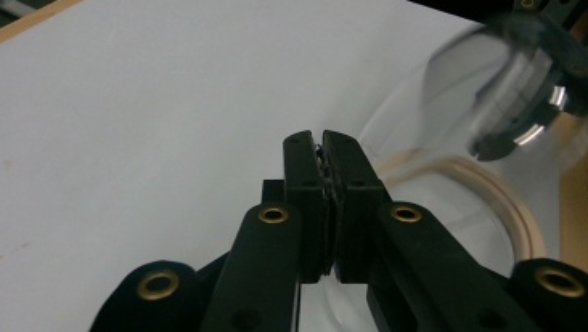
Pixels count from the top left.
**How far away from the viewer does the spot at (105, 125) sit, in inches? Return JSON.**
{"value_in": 10.9}

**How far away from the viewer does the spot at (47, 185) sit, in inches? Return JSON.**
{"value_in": 9.4}

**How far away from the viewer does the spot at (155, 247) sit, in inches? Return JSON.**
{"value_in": 8.7}

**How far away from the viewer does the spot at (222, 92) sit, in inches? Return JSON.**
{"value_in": 12.4}

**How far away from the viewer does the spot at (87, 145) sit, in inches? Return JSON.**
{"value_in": 10.3}

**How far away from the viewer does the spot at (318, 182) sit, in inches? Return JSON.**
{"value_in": 3.4}

